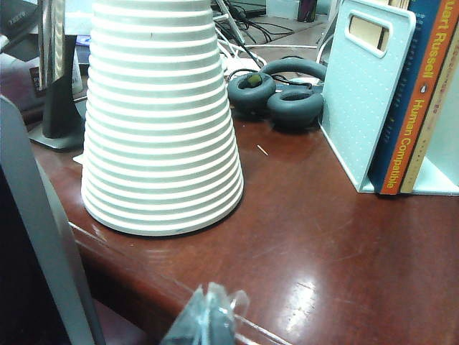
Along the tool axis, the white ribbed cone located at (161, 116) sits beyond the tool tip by 188 mm.
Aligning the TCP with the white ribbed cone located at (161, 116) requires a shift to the left.
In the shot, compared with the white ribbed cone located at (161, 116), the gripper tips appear lower.
